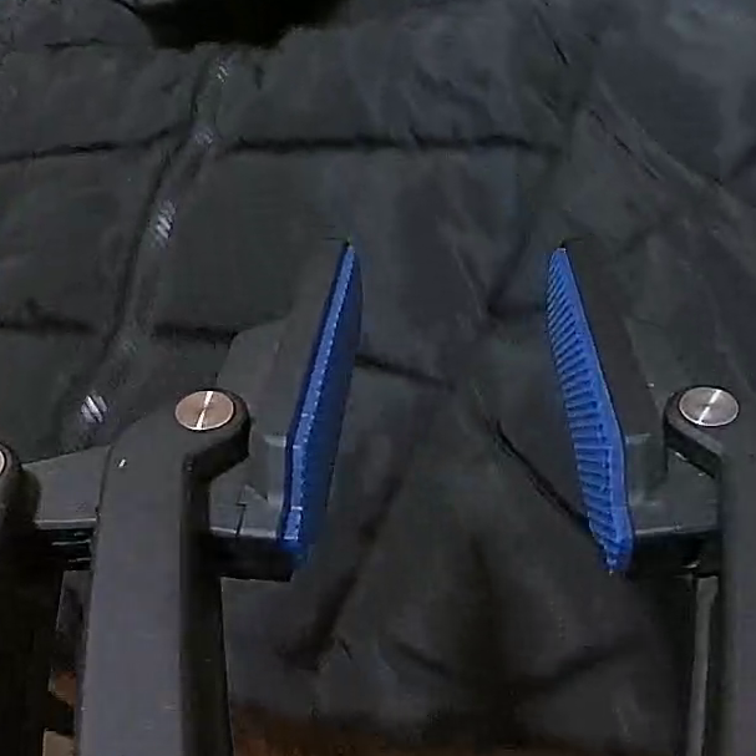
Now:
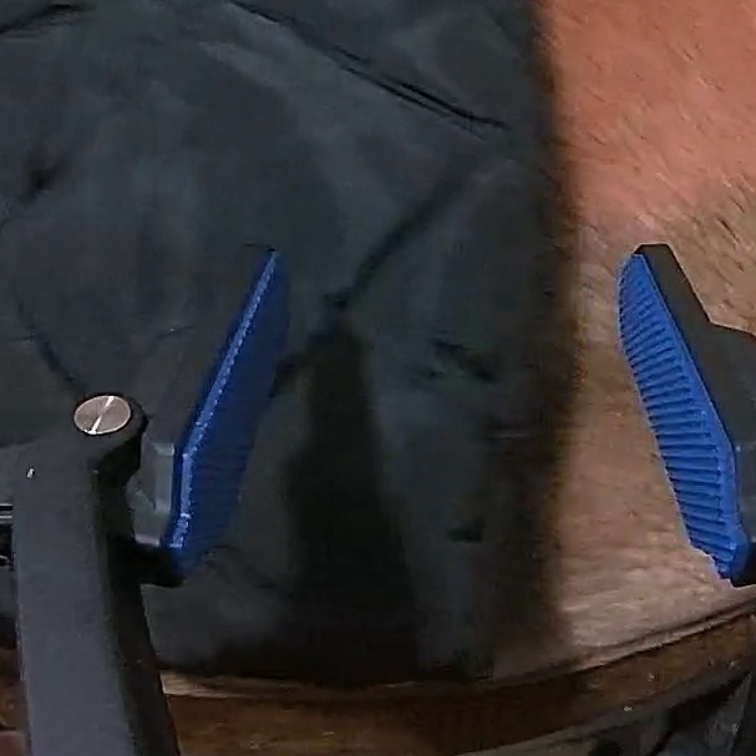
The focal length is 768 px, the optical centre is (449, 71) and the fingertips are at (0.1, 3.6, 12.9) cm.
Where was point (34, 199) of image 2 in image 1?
[494, 330]
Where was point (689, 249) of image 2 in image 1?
out of view
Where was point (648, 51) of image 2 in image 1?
out of view
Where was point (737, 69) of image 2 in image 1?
out of view
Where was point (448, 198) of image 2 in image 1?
out of view
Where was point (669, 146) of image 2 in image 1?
out of view
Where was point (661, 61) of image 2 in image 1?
out of view
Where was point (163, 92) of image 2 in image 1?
[667, 264]
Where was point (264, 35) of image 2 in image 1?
out of view
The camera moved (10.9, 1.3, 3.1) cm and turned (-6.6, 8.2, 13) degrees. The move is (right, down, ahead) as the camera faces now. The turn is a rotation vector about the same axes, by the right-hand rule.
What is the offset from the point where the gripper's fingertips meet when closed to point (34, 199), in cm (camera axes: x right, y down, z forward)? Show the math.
Match in image 1: (494, 330)
Lens distortion: too large to triangulate
Depth by eye ≈ 18.1 cm
Right of the camera ≈ -11.1 cm
Down from the camera ≈ 3.4 cm
Offset = (right, down, depth) - fingertips = (-11.1, 3.4, 18.1) - (0.1, 3.6, 12.9) = (-11.2, -0.2, 5.2) cm
Between the fingers? no
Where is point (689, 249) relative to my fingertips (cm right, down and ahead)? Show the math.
Match in image 1: out of view, so can't triangulate
Depth by eye ≈ 15.1 cm
Right of the camera ≈ 5.0 cm
Down from the camera ≈ 3.7 cm
Offset = (right, down, depth) - fingertips = (5.0, 3.7, 15.1) - (0.1, 3.6, 12.9) = (4.9, 0.1, 2.2) cm
Between the fingers? no
